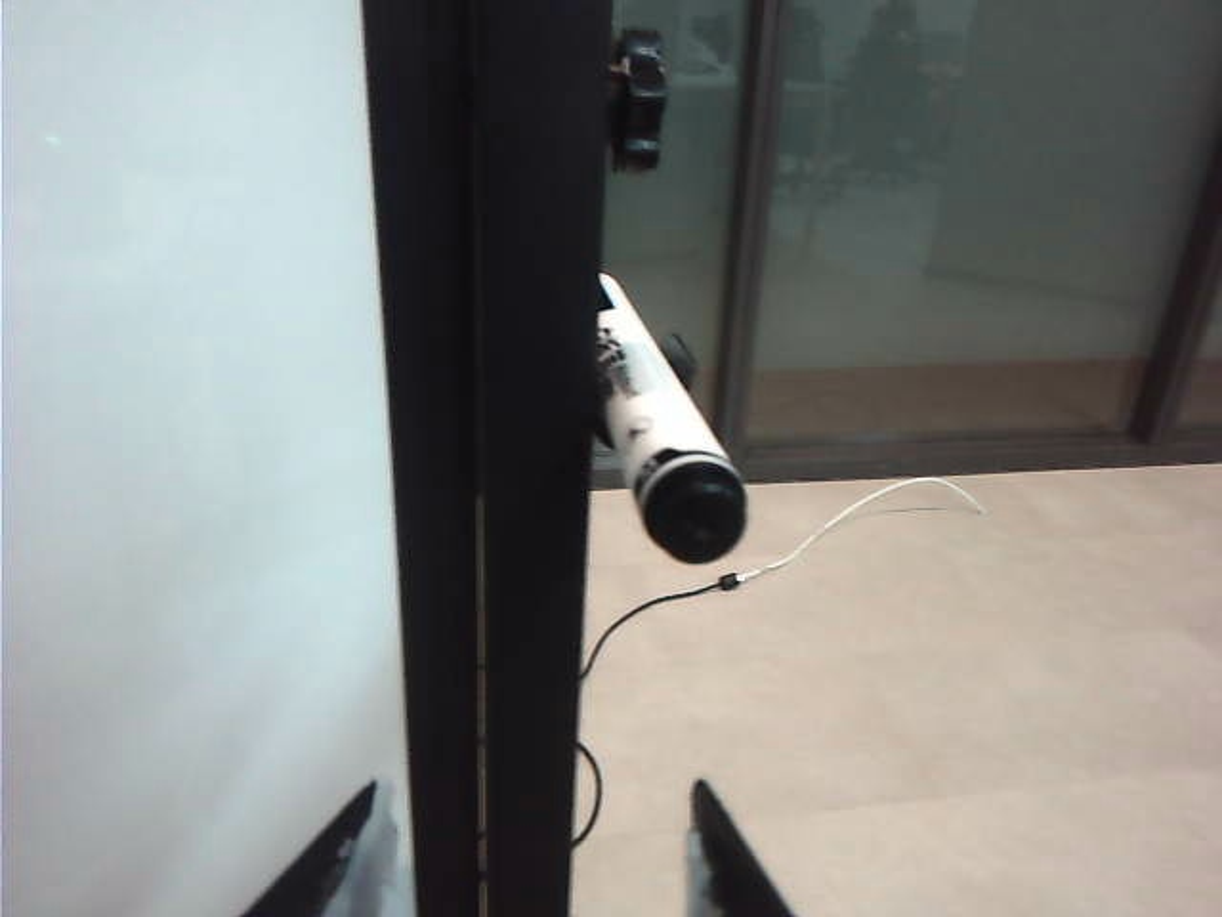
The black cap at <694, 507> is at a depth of 12.1 centimeters.
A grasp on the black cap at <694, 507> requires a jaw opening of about 1.4 centimeters.
